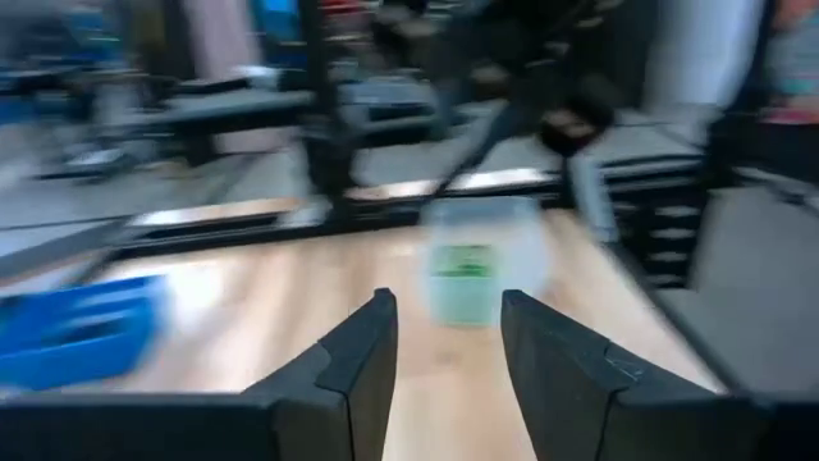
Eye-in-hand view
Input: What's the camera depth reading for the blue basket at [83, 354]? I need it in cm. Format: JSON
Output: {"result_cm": 39.8}
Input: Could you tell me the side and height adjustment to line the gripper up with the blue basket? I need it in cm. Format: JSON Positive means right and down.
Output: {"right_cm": -33.1, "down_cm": 18.9}
